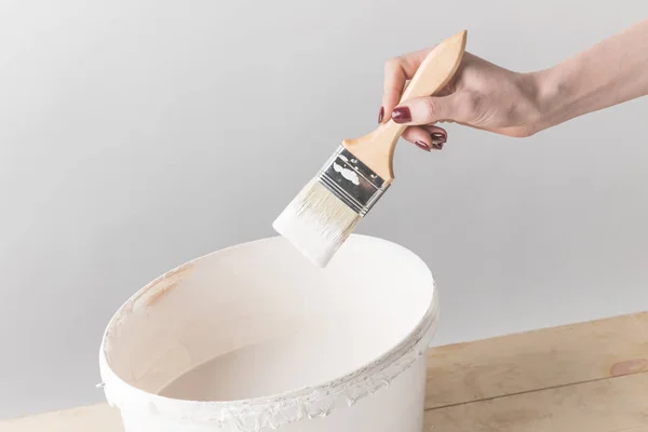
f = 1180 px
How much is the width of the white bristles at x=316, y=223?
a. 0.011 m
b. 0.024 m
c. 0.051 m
c. 0.051 m
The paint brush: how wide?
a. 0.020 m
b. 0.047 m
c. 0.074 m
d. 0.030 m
b. 0.047 m
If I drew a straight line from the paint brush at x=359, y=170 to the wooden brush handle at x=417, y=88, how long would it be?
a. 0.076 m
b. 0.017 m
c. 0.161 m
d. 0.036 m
a. 0.076 m
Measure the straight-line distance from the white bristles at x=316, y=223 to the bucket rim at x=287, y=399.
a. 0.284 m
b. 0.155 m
b. 0.155 m
